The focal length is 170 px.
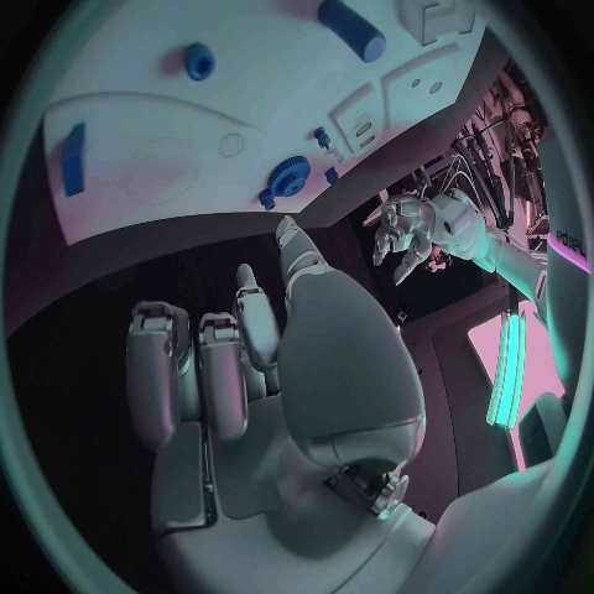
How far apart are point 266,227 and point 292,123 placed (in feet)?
0.81

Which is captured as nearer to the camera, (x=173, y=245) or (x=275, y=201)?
(x=173, y=245)

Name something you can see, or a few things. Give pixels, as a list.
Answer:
- glowing light strip (505, 373)
- rack (495, 162)

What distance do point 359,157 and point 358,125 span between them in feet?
0.37

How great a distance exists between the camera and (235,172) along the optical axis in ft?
0.50

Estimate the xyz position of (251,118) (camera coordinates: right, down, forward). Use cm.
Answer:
(-3.0, -10.6, 9.4)

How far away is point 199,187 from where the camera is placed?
13.9 cm

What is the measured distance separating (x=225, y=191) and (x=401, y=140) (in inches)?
13.26

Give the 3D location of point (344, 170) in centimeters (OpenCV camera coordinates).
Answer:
(9.9, -19.3, 27.2)

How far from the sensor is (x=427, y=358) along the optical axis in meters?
1.66

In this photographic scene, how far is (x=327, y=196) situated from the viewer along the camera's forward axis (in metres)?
0.37

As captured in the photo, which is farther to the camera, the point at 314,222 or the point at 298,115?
the point at 314,222

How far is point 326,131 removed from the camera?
15.7 cm

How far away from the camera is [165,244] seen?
186 mm

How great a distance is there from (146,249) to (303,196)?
27.5 centimetres

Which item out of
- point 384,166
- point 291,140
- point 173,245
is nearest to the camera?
point 291,140

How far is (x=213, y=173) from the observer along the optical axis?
0.14m

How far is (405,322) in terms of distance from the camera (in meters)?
2.51
